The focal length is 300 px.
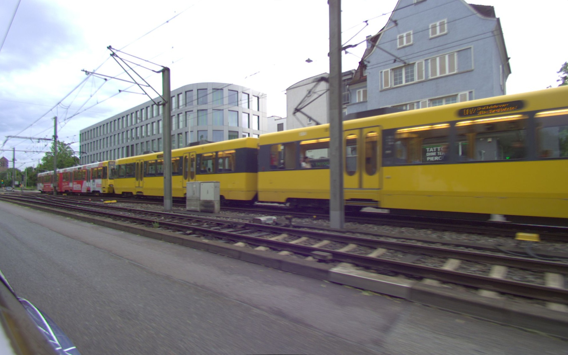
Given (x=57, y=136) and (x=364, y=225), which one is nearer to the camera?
(x=364, y=225)

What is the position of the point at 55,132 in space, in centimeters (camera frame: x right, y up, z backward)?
(-3127, 605, -4124)

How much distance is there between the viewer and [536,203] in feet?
22.8

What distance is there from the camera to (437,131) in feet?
32.8

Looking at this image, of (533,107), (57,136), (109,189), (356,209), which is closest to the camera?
(533,107)

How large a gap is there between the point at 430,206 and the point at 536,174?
8.15 ft

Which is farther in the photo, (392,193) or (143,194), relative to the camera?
(143,194)

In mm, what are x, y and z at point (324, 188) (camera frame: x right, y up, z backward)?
(1678, -427, -10949)

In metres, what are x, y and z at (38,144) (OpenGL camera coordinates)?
(-32.37, 4.17, -39.66)

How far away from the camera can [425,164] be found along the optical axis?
339 inches

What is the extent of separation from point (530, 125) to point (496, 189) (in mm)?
3163

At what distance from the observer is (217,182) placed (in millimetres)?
13340

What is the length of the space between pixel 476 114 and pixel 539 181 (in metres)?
2.11

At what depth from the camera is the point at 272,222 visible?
10021 millimetres

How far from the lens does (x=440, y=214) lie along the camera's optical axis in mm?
8500

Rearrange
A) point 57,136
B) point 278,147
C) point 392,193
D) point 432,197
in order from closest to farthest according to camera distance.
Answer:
1. point 432,197
2. point 392,193
3. point 278,147
4. point 57,136

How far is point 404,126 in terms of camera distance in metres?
9.09

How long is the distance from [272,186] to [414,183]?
666cm

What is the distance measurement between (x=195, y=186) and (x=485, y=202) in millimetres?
11397

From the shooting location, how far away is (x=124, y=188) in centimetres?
2424

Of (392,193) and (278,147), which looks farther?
(278,147)

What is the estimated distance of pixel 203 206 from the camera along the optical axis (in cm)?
1369

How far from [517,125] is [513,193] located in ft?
10.3
